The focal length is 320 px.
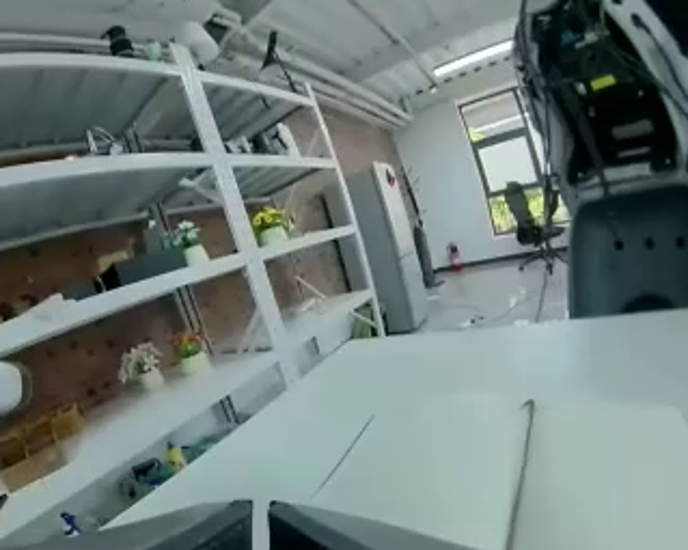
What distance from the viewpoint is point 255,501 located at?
0.233 meters

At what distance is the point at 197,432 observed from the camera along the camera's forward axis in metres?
1.477

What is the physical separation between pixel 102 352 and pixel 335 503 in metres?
1.489

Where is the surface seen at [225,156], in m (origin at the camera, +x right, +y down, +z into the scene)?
(-0.463, -0.505, 1.288)

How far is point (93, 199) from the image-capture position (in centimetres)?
101.8

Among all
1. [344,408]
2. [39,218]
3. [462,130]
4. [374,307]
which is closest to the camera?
[344,408]

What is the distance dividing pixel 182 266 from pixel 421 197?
16.427 ft

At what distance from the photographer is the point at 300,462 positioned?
283 mm

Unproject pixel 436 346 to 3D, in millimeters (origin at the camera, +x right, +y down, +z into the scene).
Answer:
(147, 106, 511)

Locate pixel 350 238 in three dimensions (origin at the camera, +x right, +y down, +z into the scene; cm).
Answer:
(6.2, -33.6, 308.8)

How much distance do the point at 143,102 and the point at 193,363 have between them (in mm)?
1213

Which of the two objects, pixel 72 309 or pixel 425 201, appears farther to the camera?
pixel 425 201

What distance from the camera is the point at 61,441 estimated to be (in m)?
0.756

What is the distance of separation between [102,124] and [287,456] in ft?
5.540

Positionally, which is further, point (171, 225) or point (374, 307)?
point (374, 307)

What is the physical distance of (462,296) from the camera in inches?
148.40

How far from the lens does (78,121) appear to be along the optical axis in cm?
112.0

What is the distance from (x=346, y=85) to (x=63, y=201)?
319.3 centimetres

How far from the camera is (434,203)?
548.0 centimetres

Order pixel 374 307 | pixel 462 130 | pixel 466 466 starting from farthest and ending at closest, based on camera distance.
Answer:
pixel 462 130
pixel 374 307
pixel 466 466

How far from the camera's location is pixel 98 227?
132.2 cm

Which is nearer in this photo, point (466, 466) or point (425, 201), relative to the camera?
point (466, 466)

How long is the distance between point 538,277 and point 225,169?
372.0 cm
